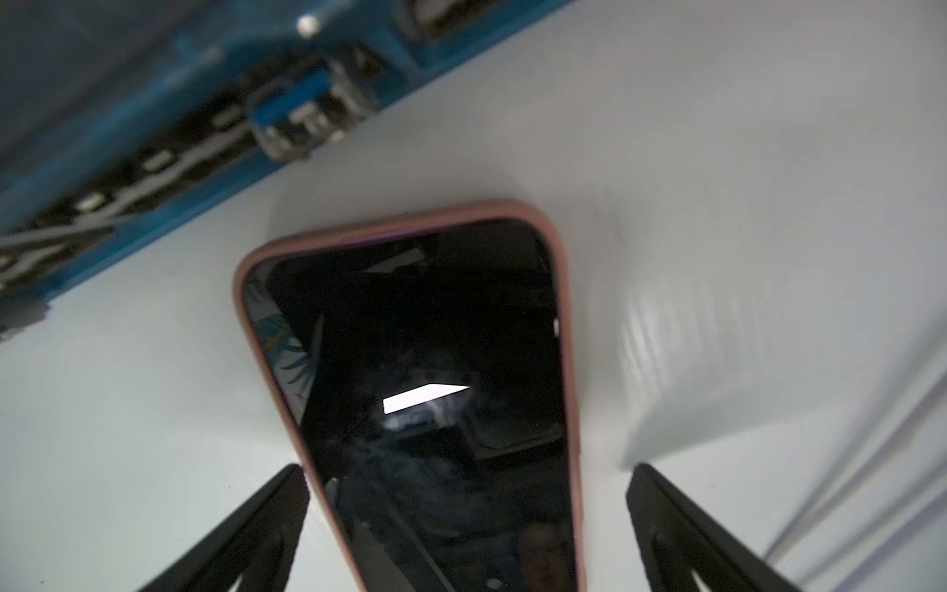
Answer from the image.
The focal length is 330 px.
TCP aim correction toward the phone at (406,319)	left 15 millimetres; up 47 millimetres
gripper approach offset of the phone at (406,319)	5 millimetres
